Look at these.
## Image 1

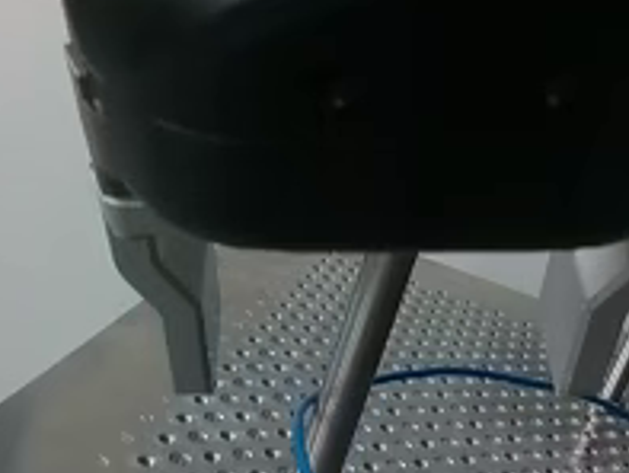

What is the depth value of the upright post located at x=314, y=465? 9.3 inches
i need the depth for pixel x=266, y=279 22.8 inches
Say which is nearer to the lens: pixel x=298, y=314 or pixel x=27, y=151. pixel x=298, y=314
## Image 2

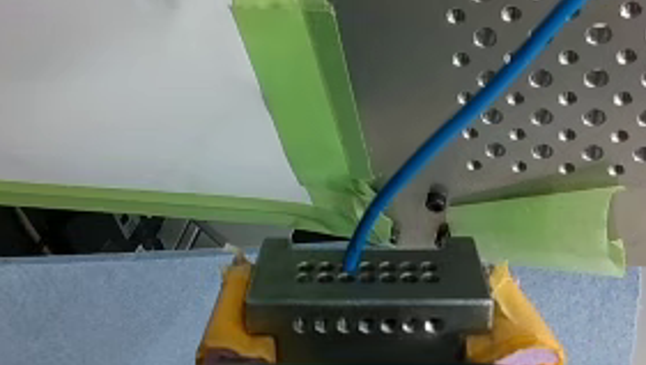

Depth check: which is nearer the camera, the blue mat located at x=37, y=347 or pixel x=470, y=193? pixel x=470, y=193
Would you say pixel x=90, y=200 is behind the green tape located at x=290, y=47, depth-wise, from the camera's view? yes
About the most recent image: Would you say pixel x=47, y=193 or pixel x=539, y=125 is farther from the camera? pixel x=47, y=193
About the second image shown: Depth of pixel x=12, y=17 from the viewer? 13.3 inches
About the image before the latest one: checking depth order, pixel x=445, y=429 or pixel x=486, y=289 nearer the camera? pixel x=445, y=429
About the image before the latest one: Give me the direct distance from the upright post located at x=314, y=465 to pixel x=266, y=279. 13.6 inches
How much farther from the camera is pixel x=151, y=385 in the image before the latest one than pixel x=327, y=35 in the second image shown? 5.4 inches
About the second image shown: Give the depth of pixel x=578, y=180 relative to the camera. 12.0 inches
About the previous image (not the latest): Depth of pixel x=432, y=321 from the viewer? 23.4 inches
